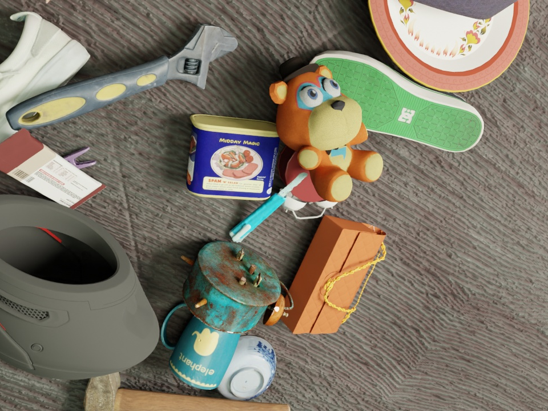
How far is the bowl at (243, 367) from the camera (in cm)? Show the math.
Endpoints: (263, 339), (236, 400)
Physical size ~ 10.3 cm
Size in the image = sqrt((263 - 236)**2 + (400 - 339)**2) = 67 px
Focal length ~ 520 px
Depth = focal length * physical size / size in the image = 520 * 10.3 / 67 = 79.9 cm
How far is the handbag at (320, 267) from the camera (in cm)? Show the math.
Endpoints: (356, 221), (303, 333)
Physical size ~ 18.2 cm
Size in the image = sqrt((356 - 303)**2 + (333 - 221)**2) = 124 px
Depth = focal length * physical size / size in the image = 520 * 18.2 / 124 = 76.3 cm
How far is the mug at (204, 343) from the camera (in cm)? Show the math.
Endpoints: (161, 327), (229, 365)
Physical size ~ 11.1 cm
Size in the image = sqrt((229 - 161)**2 + (365 - 327)**2) = 78 px
Depth = focal length * physical size / size in the image = 520 * 11.1 / 78 = 74.0 cm
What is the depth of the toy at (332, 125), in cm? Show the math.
Endpoints: (292, 72), (345, 200)
Physical size ~ 16.5 cm
Size in the image = sqrt((345 - 292)**2 + (200 - 72)**2) = 139 px
Depth = focal length * physical size / size in the image = 520 * 16.5 / 139 = 61.7 cm
